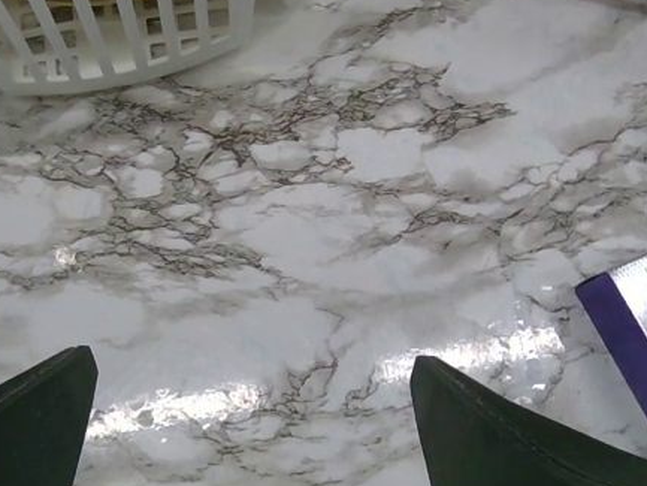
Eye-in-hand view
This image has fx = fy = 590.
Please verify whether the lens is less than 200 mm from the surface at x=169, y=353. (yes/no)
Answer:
No.
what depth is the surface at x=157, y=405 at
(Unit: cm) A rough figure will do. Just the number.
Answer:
33
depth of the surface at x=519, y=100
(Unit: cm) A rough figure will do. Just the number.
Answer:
43
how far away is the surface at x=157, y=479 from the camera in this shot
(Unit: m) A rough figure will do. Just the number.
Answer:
0.31
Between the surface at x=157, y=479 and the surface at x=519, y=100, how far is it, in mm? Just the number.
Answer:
346
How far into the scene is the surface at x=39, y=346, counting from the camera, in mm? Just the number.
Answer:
334
